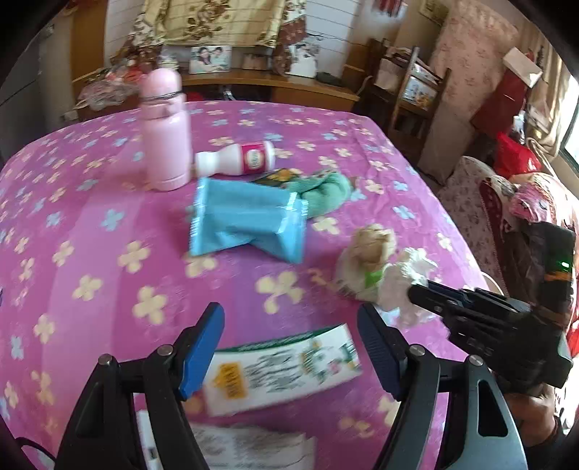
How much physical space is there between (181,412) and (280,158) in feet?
1.271

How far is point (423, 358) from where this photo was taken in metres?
0.066

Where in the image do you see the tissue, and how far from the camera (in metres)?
(408,275), 0.182 metres

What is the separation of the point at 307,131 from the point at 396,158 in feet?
0.796

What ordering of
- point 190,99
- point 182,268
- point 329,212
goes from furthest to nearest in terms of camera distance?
1. point 190,99
2. point 329,212
3. point 182,268

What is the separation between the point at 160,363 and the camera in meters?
0.064

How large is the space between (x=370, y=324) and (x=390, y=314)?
0.510ft

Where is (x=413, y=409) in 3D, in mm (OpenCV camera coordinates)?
(37, 47, 45)

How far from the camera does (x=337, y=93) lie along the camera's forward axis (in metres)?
1.132

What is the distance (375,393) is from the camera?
17.1cm

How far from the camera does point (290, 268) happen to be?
24.1cm

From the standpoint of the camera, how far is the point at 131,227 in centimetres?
23.0

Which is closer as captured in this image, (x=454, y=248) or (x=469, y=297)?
(x=469, y=297)

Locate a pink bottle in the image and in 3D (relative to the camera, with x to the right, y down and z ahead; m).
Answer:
(165, 134), at (-0.148, -0.136, 0.209)

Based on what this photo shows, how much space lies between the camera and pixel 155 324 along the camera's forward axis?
0.571 ft

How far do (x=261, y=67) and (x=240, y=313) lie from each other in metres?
1.598

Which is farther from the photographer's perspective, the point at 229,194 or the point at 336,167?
the point at 336,167

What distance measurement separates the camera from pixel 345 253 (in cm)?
23.2

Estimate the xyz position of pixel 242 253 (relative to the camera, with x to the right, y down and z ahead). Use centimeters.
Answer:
(-5.1, 0.5, 24.1)
